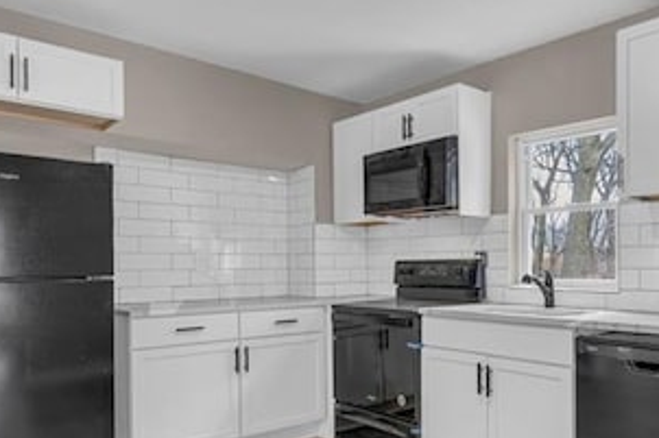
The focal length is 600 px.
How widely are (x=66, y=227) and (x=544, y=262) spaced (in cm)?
256

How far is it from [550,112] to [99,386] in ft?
9.10

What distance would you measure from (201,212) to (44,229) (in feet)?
4.51

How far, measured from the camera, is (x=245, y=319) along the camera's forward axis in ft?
11.6

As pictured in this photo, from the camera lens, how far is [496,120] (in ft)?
12.0

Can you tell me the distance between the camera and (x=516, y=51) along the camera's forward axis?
3.53m

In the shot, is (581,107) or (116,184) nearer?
(581,107)

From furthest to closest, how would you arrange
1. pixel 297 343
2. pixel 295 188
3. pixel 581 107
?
pixel 295 188 → pixel 297 343 → pixel 581 107

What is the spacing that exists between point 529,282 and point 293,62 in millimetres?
1979

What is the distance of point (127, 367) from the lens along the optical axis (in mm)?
3217

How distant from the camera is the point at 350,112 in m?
4.62

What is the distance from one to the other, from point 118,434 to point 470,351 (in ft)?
6.26

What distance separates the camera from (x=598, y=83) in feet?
10.1

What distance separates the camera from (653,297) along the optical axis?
275 cm

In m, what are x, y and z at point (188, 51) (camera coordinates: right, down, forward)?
(-0.80, -0.98, 3.69)

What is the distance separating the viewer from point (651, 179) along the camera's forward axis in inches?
98.8

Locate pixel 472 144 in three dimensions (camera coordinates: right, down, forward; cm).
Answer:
(88, -44, 357)

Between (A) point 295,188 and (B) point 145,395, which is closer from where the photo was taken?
(B) point 145,395

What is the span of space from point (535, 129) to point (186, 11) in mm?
1993

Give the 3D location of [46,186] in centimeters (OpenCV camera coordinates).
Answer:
(-127, -14, 289)

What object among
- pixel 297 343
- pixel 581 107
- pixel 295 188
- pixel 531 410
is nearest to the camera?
pixel 531 410

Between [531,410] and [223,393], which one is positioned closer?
[531,410]

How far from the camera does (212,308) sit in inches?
138
